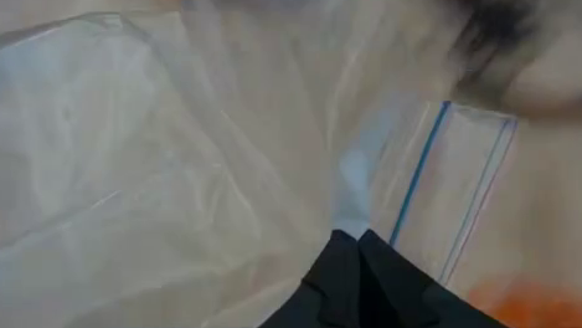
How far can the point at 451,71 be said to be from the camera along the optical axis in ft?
1.052

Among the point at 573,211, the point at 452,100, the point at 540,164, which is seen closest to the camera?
the point at 573,211

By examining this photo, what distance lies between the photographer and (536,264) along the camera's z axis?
0.227 m

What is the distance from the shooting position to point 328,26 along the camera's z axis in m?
0.342

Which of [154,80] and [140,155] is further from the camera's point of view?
[154,80]

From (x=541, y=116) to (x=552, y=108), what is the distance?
0.049 feet

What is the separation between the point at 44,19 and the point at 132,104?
0.136 metres

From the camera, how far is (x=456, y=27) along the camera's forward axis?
0.353 meters

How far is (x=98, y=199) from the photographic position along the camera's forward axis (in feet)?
0.772

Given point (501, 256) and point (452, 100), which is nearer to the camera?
point (501, 256)

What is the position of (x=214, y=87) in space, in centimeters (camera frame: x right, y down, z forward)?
(-5.4, -5.4, 29.3)

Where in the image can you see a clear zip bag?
(147, 175)

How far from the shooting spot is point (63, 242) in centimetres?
21.9

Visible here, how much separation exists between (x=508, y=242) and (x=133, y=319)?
21.9cm

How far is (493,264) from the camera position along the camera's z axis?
8.90 inches

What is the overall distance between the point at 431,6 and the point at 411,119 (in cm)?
14.6

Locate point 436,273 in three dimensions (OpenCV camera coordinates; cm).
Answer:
(8.3, 6.3, 22.2)

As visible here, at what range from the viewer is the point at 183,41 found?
12.13 inches
